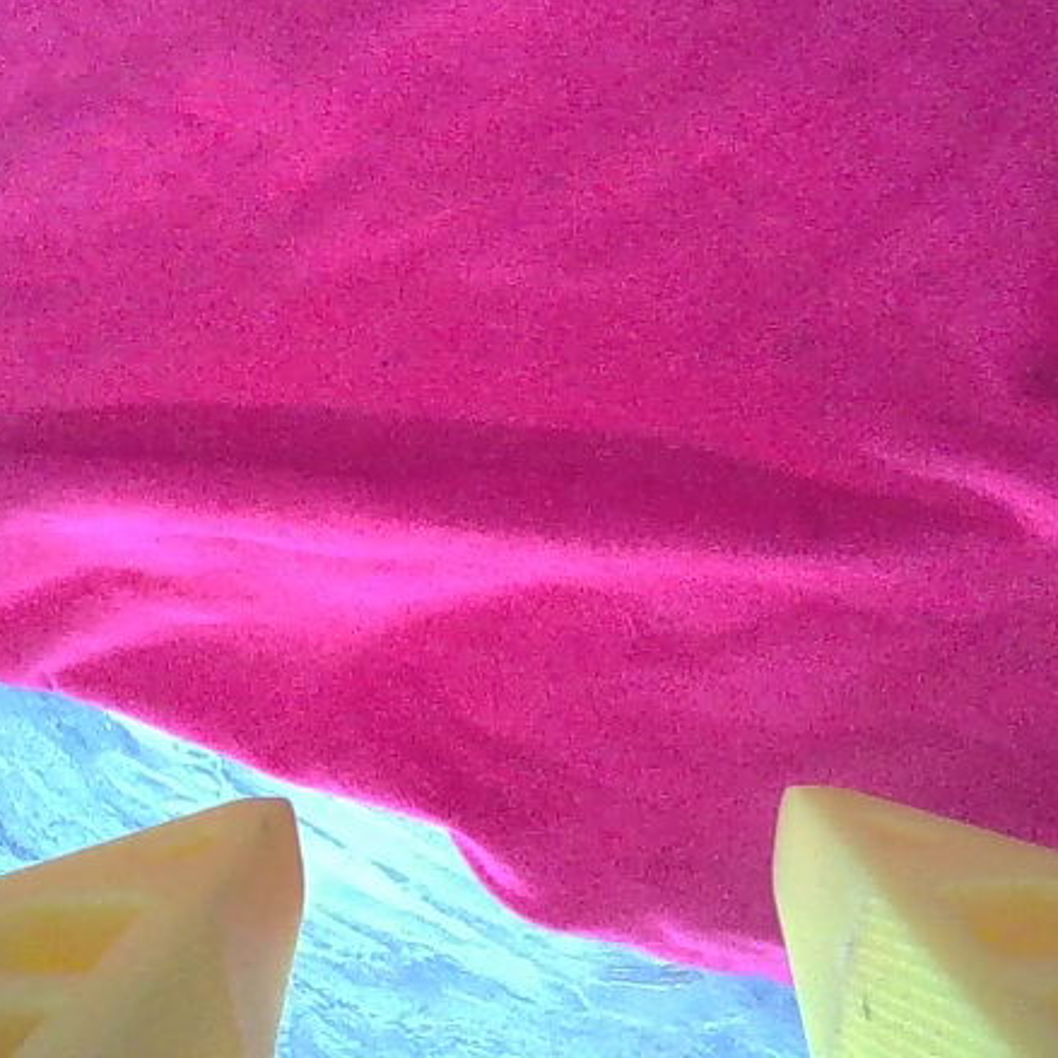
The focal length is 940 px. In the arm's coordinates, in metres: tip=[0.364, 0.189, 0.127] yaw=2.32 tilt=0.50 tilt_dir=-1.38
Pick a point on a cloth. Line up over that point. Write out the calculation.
Cloth: pixel (565, 377)
Where the gripper would land: (762, 564)
Gap right in the picture ≈ -0.042 m
Gap up in the picture ≈ 0.037 m
Picture right, in the arm's axes = (cos(yaw), sin(yaw)) = (cos(2.32), sin(2.32)) = (-0.681, 0.732)
Picture up, in the arm's axes = (-sin(yaw), cos(yaw)) = (-0.732, -0.681)
Move = gap right * picture right + gap up * picture up = -0.042 * (-0.681, 0.732) + 0.037 * (-0.732, -0.681) = (0.002, -0.056) m
Target = tip + move = (0.364, 0.189) + (0.002, -0.056) = (0.366, 0.133) m
Distance to move = sqrt(0.002^2 + (-0.056)^2) = 0.056 m
Already lined up (within 0.02 m)? 0.056 >= 0.02, so no
